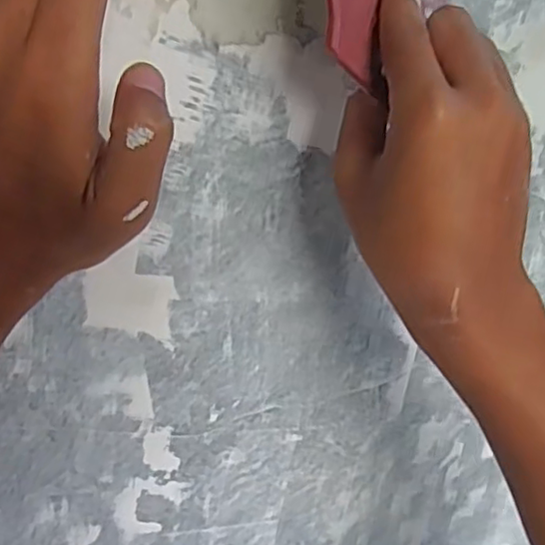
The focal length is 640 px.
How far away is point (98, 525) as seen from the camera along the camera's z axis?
1.138 feet

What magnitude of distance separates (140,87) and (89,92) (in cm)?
1.7

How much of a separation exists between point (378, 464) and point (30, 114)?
0.32m

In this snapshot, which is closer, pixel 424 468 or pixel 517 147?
pixel 517 147

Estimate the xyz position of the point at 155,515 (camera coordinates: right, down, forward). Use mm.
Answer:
(-65, 136, 360)

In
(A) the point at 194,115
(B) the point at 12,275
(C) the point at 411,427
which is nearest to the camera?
(B) the point at 12,275

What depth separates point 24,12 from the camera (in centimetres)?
21.2

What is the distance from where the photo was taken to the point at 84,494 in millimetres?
338

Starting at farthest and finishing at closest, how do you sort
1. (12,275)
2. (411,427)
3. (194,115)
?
(411,427)
(194,115)
(12,275)

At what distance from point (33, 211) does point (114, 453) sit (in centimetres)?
16.0

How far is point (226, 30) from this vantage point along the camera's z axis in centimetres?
29.8

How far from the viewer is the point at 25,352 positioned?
30.3 centimetres

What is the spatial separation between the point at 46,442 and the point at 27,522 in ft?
0.15

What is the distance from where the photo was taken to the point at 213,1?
291 mm

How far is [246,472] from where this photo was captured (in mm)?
380

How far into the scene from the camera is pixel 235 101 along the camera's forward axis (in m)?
0.31

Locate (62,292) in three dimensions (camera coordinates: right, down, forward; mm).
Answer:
(-97, 10, 303)

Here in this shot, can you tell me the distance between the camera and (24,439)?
0.32 metres

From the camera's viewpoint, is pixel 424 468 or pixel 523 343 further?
pixel 424 468

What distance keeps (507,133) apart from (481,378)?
9.7 centimetres

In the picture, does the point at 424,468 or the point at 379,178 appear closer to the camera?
the point at 379,178

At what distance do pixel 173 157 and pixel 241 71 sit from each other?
2.05 inches

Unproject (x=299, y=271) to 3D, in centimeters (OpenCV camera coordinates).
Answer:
(1.6, -0.1, 35.6)
